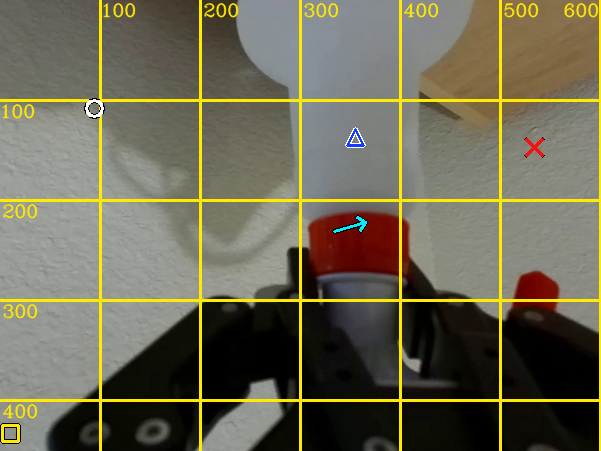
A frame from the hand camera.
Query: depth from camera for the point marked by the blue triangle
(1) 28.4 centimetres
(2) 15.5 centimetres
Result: 2
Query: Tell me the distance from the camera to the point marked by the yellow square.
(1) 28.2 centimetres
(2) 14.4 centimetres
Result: 1
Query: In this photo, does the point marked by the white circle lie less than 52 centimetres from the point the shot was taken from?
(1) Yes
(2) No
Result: 1
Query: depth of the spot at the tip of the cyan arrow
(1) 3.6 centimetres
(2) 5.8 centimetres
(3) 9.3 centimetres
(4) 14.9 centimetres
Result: 4
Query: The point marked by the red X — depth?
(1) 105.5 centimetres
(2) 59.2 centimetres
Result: 2
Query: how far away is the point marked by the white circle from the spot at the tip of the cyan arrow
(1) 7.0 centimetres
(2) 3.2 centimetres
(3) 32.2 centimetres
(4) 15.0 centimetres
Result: 3
